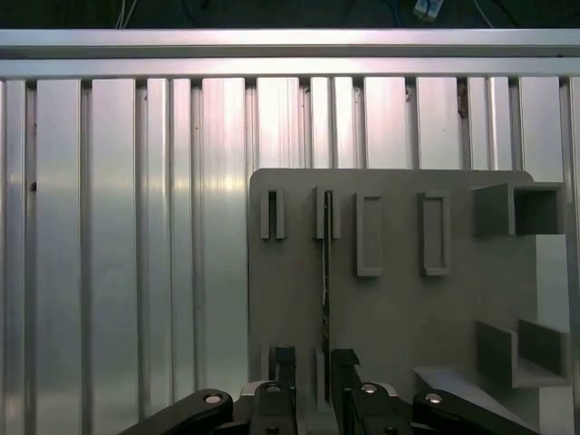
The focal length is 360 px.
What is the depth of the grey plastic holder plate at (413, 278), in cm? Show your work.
Real span ≈ 20.5 cm
Edges: (249, 284), (535, 284)
Apparent span = 535 − 249 = 286 px
Distance = focal length × real span ÷ apparent span = 360 × 20.5 ÷ 286 = 25.8 cm
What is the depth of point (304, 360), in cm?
24.8
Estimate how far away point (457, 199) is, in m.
0.256
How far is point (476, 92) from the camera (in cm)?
26.8
